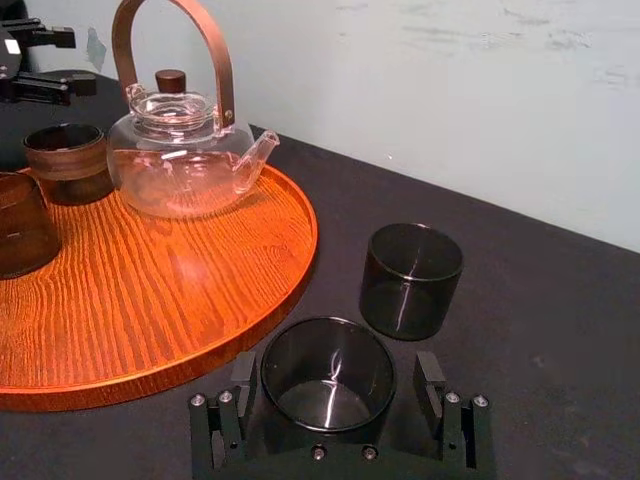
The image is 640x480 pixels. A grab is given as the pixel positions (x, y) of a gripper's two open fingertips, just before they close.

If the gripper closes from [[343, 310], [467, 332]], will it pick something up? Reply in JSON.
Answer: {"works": false, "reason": "slips"}

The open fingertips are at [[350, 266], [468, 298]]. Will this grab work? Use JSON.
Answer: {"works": true}

